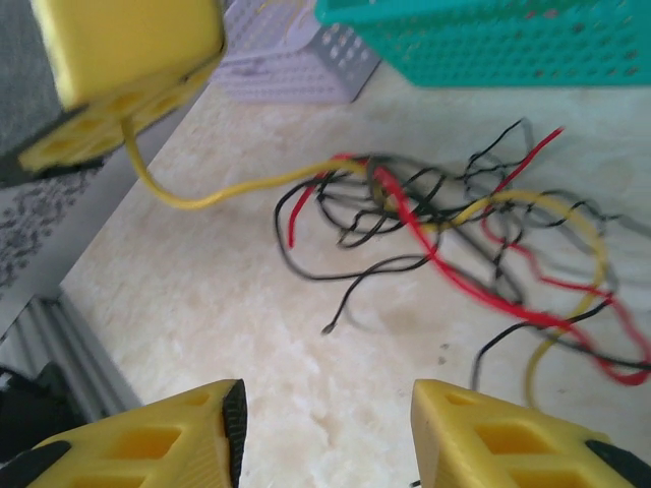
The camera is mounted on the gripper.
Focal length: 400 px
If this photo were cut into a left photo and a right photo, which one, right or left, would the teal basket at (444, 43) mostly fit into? right
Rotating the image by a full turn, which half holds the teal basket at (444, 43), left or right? right
